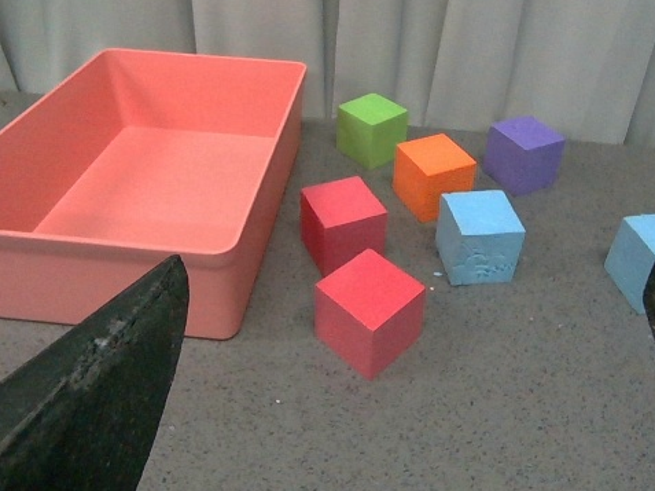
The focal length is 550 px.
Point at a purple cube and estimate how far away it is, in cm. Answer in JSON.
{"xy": [522, 153], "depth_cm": 58.4}
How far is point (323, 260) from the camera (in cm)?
47.9
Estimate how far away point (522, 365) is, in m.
0.42
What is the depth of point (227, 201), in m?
0.57
